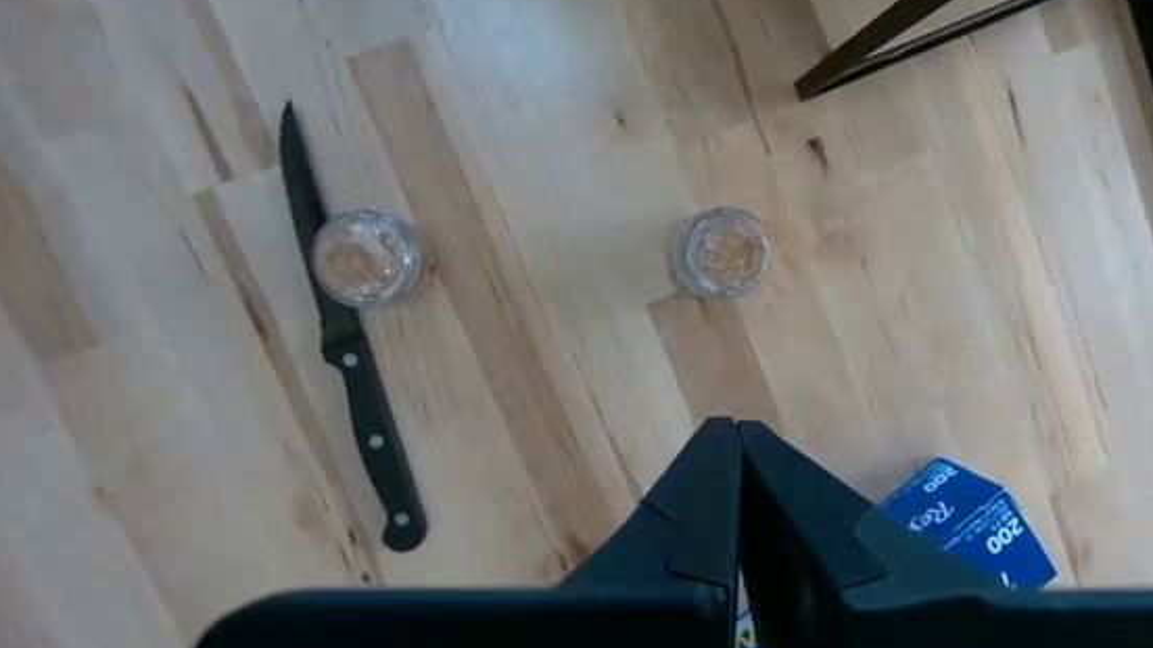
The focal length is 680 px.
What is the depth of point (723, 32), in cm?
33.9
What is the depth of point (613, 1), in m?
0.329
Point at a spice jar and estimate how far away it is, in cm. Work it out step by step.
Position in the image: (370, 253)
Edge pixels: (370, 212), (370, 308)
Apparent size = 308 − 212 = 96 px
True size ≈ 3.8 cm
Depth = focal length × true size / apparent size = 680 × 3.8 / 96 = 26.9 cm
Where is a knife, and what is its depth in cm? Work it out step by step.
Position in the image: (347, 350)
Edge pixels: (280, 143), (411, 549)
Apparent size = √((411 − 280)² + (549 − 143)²) = 427 px
True size ≈ 19.8 cm
Depth = focal length × true size / apparent size = 680 × 19.8 / 427 = 31.5 cm
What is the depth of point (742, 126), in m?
0.344
